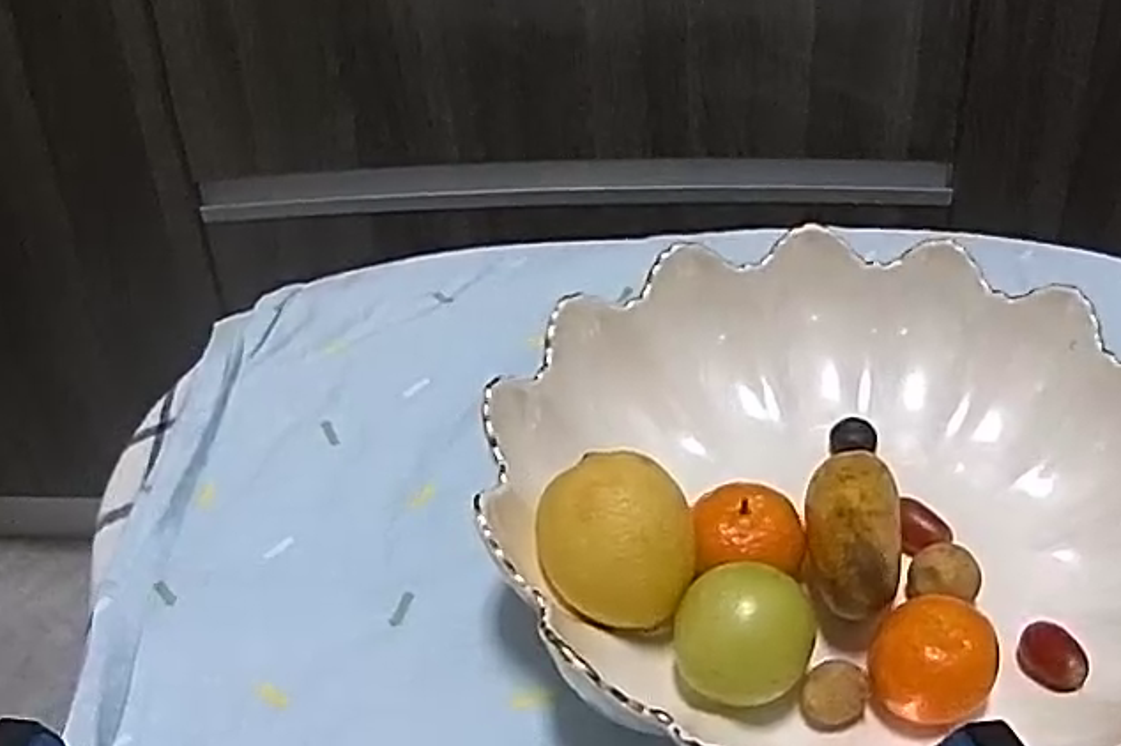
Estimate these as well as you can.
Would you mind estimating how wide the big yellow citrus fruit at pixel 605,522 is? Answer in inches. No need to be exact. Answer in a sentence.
The physical width of the big yellow citrus fruit at pixel 605,522 comes out to 2 inches.
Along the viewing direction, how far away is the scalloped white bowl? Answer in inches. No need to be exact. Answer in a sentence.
From the lens, the scalloped white bowl is about 16 inches away.
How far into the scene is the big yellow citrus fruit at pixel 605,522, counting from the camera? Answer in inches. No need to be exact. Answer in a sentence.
The big yellow citrus fruit at pixel 605,522 appears at a camera distance of 14 inches.
